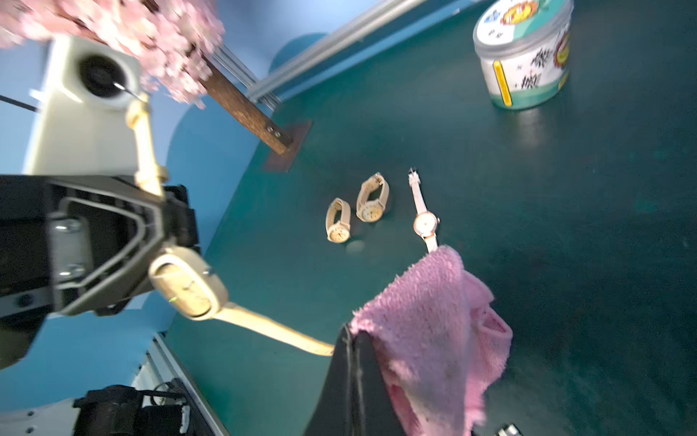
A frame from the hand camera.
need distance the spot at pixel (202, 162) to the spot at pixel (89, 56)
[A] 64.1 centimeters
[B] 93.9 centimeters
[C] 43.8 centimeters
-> [A]
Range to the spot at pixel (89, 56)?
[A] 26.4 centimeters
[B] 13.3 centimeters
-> [B]
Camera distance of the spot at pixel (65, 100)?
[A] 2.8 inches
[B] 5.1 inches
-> [B]
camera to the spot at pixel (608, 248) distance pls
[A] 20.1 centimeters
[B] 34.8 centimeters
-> [A]
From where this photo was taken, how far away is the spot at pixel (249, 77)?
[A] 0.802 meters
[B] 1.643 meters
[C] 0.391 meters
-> [A]
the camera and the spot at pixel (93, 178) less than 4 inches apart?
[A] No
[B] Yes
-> [A]
